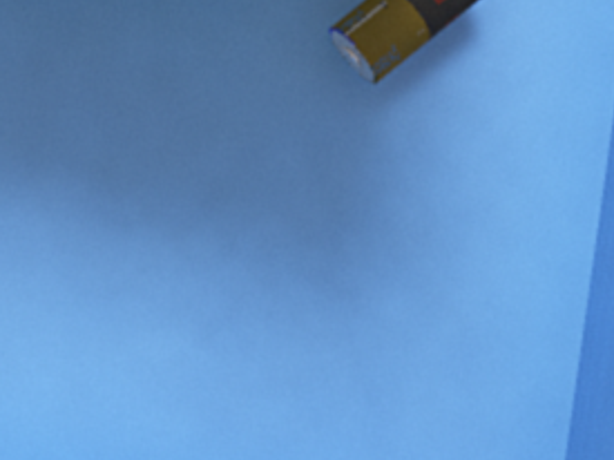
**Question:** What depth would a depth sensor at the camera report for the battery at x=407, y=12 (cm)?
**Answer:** 42.9cm from the camera.

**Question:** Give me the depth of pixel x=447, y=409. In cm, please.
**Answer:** Its depth is about 45.6cm.

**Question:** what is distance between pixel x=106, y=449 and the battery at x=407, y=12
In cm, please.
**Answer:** Roughly 19.1cm in a straight line.

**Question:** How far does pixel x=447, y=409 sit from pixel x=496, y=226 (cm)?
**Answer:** About 6.9cm.

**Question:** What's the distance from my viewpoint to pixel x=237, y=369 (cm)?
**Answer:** It's 44.6cm away.

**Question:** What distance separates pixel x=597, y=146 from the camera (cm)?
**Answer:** Roughly 46.4cm from the viewpoint.

